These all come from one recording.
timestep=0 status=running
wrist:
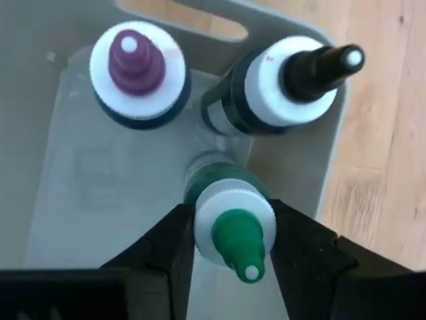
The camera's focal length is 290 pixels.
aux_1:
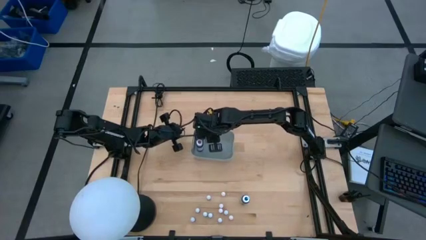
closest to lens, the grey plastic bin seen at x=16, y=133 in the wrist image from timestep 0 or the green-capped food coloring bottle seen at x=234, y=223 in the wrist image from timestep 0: green-capped food coloring bottle
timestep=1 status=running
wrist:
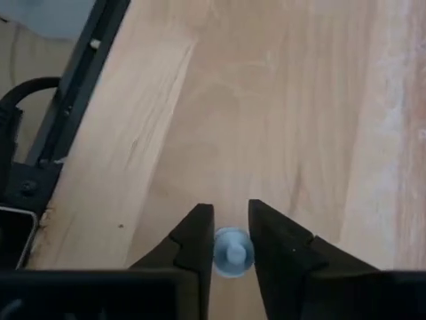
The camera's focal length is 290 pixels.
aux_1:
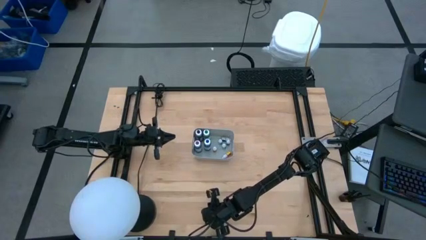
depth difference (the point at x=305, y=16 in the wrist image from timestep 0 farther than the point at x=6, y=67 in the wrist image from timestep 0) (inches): 3
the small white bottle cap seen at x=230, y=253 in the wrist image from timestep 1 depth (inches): 4
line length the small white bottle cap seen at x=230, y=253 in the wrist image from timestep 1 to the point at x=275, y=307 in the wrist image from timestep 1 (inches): 1
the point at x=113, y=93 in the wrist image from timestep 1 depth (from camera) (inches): 6
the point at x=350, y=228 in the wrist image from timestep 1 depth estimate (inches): 5
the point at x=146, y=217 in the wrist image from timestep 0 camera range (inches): 7
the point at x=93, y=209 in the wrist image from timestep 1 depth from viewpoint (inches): 5
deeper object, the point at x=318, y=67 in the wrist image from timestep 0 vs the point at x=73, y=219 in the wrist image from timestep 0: point at x=73, y=219 in the wrist image from timestep 0
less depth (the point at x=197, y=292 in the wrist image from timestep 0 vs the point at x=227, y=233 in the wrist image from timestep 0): point at x=227, y=233 in the wrist image from timestep 0
